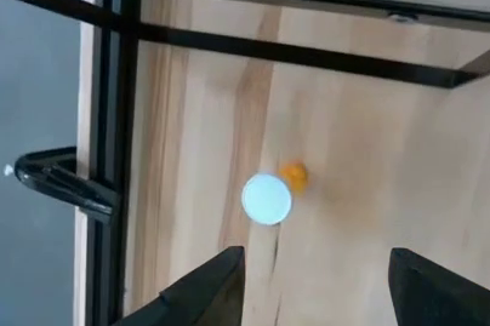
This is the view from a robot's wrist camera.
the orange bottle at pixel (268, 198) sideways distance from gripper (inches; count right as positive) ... -0.8
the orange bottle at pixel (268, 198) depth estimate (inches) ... 7.7
